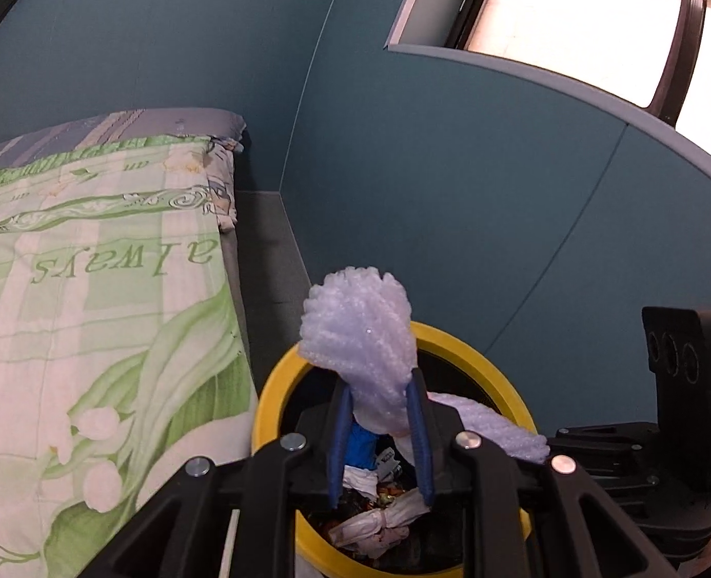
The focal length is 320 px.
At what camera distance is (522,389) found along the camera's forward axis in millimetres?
380

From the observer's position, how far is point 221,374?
31.4 centimetres

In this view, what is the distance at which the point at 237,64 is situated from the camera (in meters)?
1.149

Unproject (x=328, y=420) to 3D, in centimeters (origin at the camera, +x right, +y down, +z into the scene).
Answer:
(-0.9, 4.0, 9.0)

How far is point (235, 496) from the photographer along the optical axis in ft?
0.205

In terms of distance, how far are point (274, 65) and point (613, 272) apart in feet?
5.218

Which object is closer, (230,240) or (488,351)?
(488,351)

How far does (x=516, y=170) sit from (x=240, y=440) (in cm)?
47.0

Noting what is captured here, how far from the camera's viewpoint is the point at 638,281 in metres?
0.233

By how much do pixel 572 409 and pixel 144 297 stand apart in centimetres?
56.5

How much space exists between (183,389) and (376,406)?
252mm

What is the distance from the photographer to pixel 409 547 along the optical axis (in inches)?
12.68

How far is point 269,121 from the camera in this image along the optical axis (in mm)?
1422

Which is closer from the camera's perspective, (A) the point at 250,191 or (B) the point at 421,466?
(B) the point at 421,466

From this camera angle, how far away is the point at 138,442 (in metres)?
0.217

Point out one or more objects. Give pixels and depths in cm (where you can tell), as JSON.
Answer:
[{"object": "bed", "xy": [96, 289]}, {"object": "yellow-rimmed bin", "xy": [482, 364], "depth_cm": 32.5}]

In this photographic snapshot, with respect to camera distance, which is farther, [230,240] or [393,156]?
[393,156]

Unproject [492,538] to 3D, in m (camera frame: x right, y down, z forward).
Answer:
(0.025, 0.046, 0.041)
